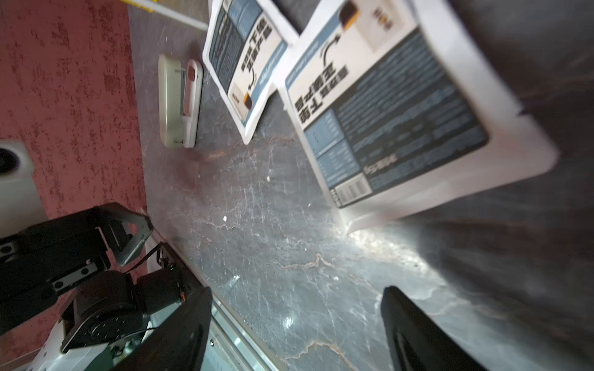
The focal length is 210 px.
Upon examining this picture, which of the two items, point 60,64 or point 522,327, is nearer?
point 522,327

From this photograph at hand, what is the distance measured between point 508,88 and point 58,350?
0.483 metres

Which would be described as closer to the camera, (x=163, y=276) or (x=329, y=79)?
(x=329, y=79)

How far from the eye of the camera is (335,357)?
16.1cm

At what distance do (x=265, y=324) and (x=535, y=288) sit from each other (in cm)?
21.4

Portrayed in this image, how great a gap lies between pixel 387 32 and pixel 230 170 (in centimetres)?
18.7

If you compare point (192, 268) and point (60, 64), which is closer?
point (192, 268)

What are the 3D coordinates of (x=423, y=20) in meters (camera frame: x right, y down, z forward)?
(0.056, -0.065, 0.090)

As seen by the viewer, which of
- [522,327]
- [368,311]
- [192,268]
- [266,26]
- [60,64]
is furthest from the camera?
[60,64]

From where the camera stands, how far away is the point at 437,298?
4.31 inches

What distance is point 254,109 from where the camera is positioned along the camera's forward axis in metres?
0.181

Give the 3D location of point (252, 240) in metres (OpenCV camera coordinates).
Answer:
(-0.043, 0.058, 0.222)

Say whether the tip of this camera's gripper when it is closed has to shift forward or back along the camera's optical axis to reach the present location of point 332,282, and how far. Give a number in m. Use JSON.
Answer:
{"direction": "forward", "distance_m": 0.060}

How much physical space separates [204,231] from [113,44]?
20.50 inches

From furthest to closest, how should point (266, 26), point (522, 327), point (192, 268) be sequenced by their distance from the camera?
point (192, 268) > point (266, 26) > point (522, 327)

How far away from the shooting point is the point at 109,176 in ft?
1.763

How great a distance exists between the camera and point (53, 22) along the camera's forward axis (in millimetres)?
429

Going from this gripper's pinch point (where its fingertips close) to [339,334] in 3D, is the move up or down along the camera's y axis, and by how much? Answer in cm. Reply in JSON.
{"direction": "down", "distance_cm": 5.7}

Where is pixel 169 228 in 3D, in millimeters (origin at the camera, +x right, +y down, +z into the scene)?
(-257, 91, 431)

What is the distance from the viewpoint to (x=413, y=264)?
0.380ft

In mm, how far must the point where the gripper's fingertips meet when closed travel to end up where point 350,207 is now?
61

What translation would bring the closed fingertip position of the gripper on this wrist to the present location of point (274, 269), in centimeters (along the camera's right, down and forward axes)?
(-1.8, 2.8, 10.6)

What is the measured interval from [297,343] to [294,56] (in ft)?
0.740

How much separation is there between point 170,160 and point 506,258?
431mm

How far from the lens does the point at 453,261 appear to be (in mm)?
103

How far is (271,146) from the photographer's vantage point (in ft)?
0.604

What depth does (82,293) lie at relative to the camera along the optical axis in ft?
0.977
